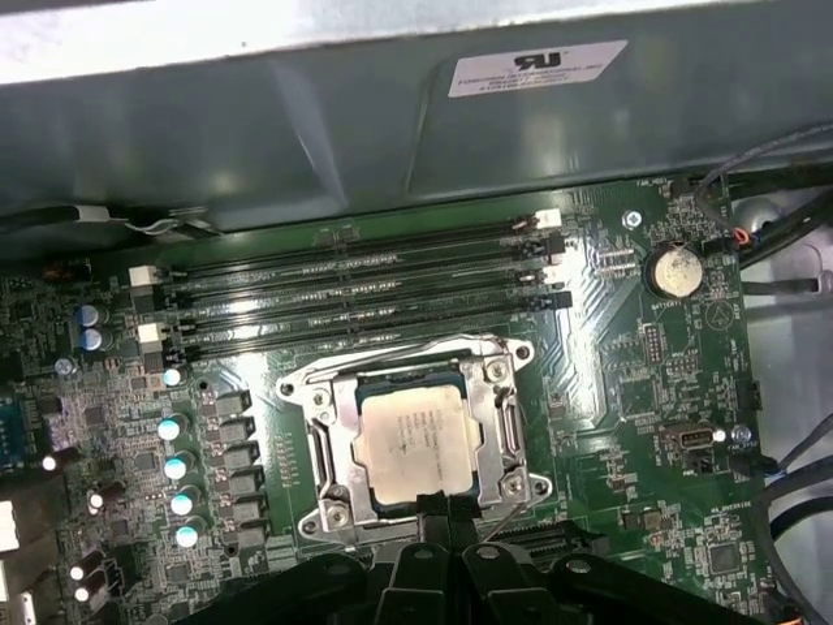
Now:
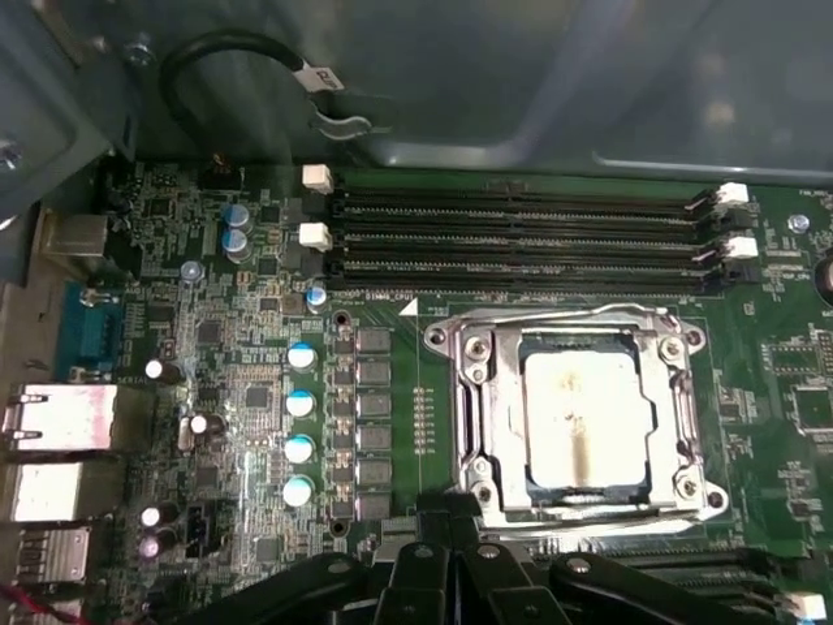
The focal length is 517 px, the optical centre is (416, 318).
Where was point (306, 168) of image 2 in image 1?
[132, 271]
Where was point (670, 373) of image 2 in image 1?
[496, 393]
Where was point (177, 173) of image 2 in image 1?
[30, 275]
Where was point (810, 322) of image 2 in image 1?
[638, 317]
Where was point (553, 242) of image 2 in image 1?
[385, 285]
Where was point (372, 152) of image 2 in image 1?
[202, 226]
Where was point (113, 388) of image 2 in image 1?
[9, 504]
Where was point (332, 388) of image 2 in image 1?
[206, 445]
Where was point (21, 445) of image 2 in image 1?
out of view
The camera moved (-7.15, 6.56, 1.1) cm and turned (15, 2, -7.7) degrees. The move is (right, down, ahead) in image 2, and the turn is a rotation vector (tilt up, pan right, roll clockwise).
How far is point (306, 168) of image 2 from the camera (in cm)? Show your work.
Same point in image 1: (132, 271)
Lens distortion: small
Corrected for the turn = (132, 271) rotated by (-15, -2, 7.7) degrees = (108, 367)
Parallax in y = 367 − 168 = 199 px
Pixels from centre = 367 − 318 = 49 px
Depth = (focal length × move down − pixels from centre × move ahead) ÷ parallax = (517 × 6.56 − 49 × 1.1) ÷ 199 = (3391.52 − 53.9) ÷ 199 = 3337.62 ÷ 199 = 16.8 cm
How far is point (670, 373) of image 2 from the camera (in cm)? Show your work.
Same point in image 1: (496, 393)
Lens distortion: small
Corrected for the turn = (496, 393) rotated by (-15, -2, 7.7) degrees = (462, 549)
Parallax in x = 462 − 670 = -208 px
Pixels from centre = 462 − 416 = 46 px
Depth = (focal length × move right − pixels from centre × move ahead) ÷ parallax = (517 × (-7.15) − 46 × 1.1) ÷ (-208) = (-3696.55 − 50.6) ÷ (-208) = -3747.15 ÷ (-208) = 18.0 cm
